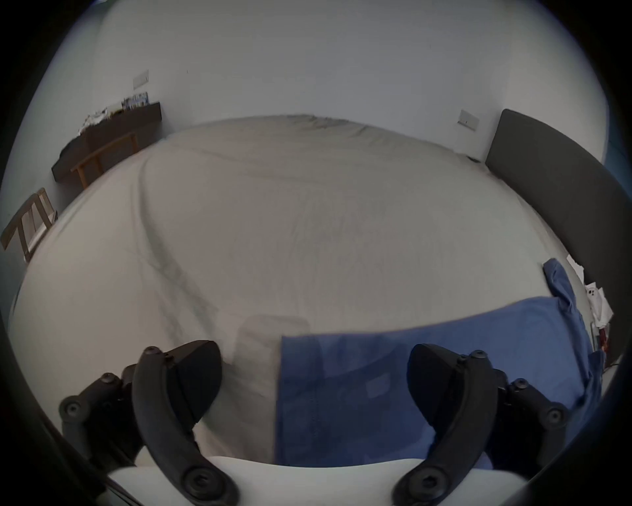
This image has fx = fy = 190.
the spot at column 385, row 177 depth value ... 30.8 centimetres
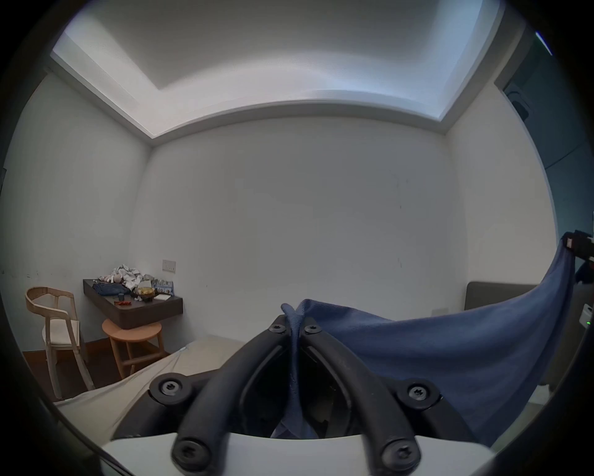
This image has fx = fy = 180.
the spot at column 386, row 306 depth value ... 102.1 centimetres
